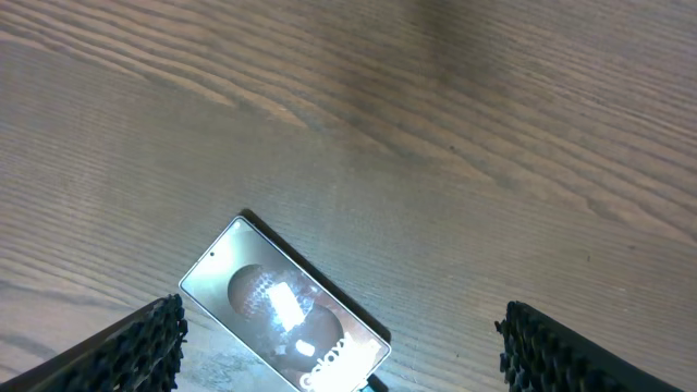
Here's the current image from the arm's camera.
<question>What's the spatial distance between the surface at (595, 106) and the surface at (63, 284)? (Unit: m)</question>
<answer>About 0.460 m.</answer>
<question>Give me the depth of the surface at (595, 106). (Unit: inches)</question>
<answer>About 11.5 in.</answer>
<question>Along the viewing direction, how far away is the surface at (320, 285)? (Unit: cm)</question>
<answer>About 27.8 cm.</answer>
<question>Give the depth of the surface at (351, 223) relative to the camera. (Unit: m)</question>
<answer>About 0.288 m.</answer>
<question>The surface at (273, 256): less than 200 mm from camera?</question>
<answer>No.</answer>
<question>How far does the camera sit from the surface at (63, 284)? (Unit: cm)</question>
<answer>About 28.4 cm.</answer>
